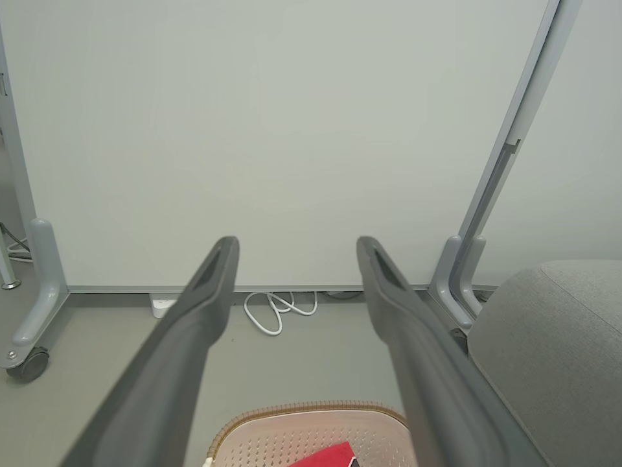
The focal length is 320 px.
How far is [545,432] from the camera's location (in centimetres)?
46.6

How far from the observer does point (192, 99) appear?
556 mm

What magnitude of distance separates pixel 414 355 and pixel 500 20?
2.498ft

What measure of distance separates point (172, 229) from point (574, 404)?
0.747m

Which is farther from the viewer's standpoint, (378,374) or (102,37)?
(378,374)

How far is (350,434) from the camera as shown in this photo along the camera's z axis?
1.606ft

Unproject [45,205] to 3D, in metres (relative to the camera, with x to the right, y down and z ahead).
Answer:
(-0.520, -0.054, 0.601)

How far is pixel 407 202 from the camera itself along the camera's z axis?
754mm

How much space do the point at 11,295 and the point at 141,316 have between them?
0.329 metres

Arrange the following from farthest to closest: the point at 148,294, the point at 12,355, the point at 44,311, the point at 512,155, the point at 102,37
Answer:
the point at 148,294 > the point at 512,155 > the point at 44,311 > the point at 12,355 > the point at 102,37

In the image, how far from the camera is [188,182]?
0.631m

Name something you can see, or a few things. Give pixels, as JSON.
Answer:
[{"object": "clothing", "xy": [324, 456]}]

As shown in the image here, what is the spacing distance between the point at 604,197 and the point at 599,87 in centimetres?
33.3

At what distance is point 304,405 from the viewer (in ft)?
1.469

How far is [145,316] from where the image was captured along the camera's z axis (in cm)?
75.6

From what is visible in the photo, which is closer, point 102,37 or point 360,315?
point 102,37

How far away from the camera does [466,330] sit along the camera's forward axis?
31.45 inches

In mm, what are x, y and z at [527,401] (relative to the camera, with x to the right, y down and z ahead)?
(347, 269, 504)
